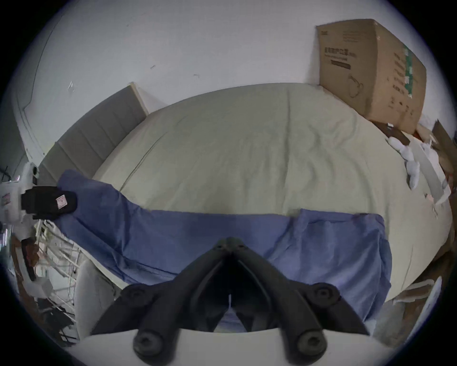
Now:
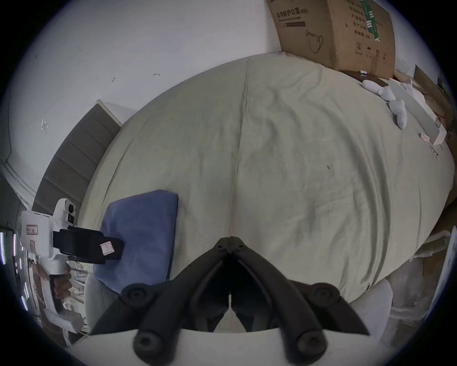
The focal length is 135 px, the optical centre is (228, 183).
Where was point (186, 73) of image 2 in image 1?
[226, 82]
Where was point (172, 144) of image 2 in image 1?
[213, 158]
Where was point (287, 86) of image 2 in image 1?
[327, 131]
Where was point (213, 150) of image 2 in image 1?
[259, 179]
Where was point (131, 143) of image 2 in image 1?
[162, 138]
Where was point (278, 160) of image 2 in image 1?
[315, 205]
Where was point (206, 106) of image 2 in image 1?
[250, 128]
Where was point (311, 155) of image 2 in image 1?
[340, 205]
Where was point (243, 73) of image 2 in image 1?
[286, 102]
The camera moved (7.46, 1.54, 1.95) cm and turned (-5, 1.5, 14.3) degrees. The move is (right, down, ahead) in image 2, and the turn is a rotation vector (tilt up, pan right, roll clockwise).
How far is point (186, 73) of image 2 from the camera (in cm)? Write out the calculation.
In image 1: (226, 82)
Lens distortion: too large to triangulate
Estimated depth ≈ 74.0 cm
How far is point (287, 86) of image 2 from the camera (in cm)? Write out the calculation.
In image 1: (327, 131)
Lens distortion: too large to triangulate
Estimated depth ≈ 28.3 cm
